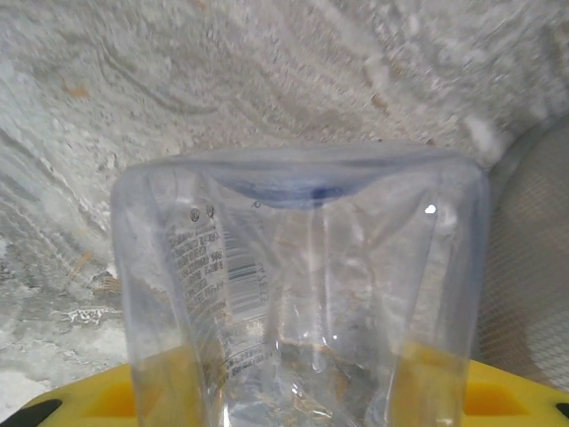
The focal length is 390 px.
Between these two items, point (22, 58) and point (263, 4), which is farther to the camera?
point (263, 4)

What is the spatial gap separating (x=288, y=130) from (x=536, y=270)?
119 millimetres

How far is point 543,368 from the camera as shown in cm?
14.7

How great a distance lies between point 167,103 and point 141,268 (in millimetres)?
70

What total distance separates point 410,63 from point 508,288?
11.6 centimetres

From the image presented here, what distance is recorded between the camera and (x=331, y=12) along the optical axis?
0.592ft

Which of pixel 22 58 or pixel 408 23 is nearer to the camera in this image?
pixel 22 58

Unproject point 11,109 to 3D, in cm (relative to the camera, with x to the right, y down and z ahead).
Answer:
(-10.5, -4.0, 15.2)

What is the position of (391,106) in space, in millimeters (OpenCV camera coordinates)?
(52, -52, 188)

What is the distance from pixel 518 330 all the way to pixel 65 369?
187 mm

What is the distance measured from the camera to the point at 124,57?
0.529 ft

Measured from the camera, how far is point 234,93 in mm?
171

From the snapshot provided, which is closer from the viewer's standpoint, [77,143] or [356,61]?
[77,143]

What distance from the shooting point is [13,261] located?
15.3 cm

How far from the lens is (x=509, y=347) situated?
0.534 ft

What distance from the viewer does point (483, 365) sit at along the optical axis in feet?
0.242

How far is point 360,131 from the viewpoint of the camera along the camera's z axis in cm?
18.4
